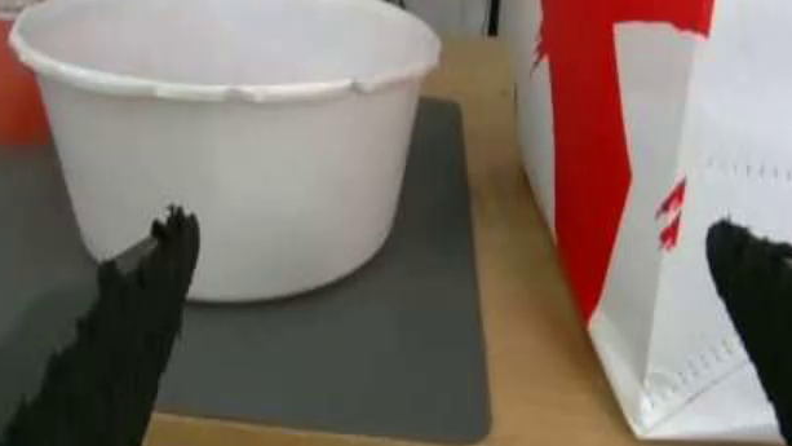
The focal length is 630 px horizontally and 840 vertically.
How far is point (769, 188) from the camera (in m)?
0.24
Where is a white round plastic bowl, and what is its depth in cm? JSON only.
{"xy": [248, 104], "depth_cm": 27.2}
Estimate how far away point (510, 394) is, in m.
0.30
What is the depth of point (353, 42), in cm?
45.1
